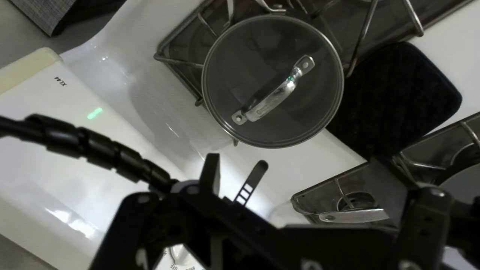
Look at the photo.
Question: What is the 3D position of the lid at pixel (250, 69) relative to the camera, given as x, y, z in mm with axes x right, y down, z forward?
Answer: (11, -81, 336)

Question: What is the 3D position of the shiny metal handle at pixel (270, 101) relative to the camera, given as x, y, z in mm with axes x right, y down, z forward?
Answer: (33, -39, 315)

